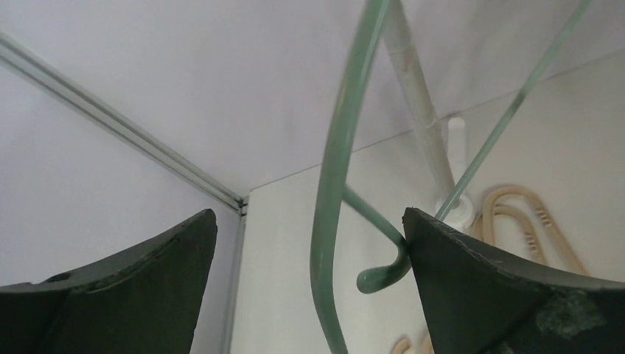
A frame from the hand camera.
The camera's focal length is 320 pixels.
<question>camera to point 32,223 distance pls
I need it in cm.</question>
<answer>Approximately 45.7 centimetres.</answer>
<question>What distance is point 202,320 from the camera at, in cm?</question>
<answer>Roughly 65.6 centimetres from the viewpoint.</answer>
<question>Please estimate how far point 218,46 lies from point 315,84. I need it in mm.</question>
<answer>They're about 171 millimetres apart.</answer>
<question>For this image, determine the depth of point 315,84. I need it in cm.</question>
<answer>It's roughly 56.3 centimetres from the lens.</answer>
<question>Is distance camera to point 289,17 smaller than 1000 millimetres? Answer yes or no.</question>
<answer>yes</answer>
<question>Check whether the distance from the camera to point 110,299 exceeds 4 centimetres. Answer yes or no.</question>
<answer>yes</answer>
